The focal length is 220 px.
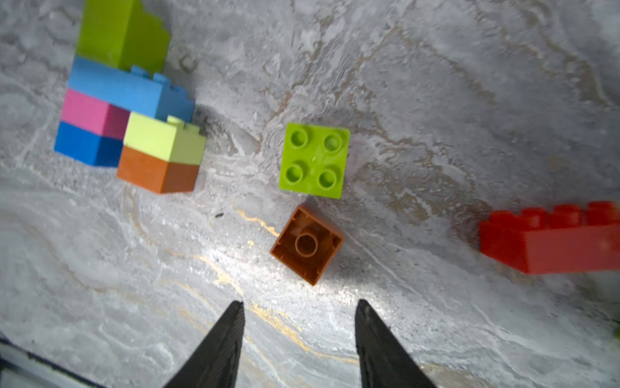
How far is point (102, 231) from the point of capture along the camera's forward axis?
16.7 cm

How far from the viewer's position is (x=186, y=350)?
0.524 ft

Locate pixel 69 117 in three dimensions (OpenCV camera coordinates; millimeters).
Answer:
(-143, -41, 133)

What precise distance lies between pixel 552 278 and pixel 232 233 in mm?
198

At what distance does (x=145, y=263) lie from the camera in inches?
6.40

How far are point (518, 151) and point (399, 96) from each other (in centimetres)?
7.5

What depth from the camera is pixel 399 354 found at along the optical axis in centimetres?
6.5

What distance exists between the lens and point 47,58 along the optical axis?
17.0 centimetres

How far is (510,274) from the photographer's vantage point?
130 millimetres

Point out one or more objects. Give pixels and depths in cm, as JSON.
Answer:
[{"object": "upturned orange brick", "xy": [307, 244], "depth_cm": 12.9}, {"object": "lime brick", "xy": [313, 161], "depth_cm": 10.5}, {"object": "red brick", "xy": [549, 241], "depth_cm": 10.1}]

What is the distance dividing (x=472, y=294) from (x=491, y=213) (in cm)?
4.7

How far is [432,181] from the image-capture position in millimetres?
134

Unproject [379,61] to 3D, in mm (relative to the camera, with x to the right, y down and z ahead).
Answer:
(50, -75, 136)

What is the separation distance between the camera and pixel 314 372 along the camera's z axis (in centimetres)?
14.7

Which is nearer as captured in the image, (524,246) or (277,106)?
(524,246)

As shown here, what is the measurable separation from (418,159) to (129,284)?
222mm

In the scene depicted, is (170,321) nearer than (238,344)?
No

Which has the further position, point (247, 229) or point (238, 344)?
point (247, 229)
